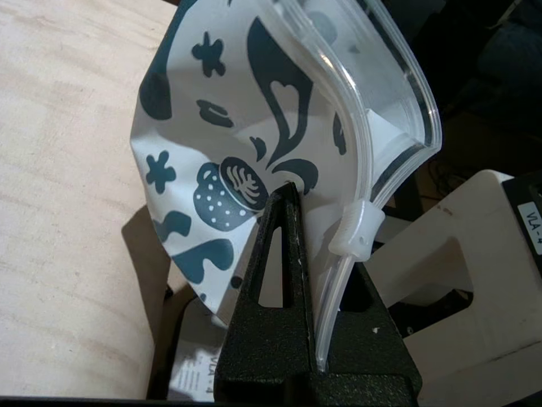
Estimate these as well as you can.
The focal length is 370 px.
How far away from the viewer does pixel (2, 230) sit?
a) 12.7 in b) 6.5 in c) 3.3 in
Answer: b
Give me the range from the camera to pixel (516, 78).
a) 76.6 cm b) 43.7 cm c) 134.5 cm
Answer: c
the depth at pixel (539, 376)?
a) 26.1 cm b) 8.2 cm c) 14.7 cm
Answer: a
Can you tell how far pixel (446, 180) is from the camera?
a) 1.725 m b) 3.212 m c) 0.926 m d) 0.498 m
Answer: a
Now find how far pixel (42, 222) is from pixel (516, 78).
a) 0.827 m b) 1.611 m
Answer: b
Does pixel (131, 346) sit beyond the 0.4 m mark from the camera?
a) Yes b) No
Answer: b
